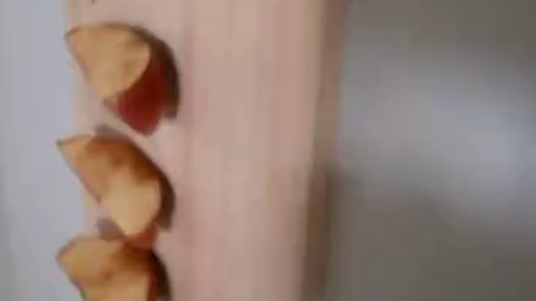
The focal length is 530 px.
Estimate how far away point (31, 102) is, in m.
0.262
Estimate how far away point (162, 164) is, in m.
0.152
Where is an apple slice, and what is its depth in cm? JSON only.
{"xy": [111, 166], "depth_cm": 15.1}
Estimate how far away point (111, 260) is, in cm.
16.5
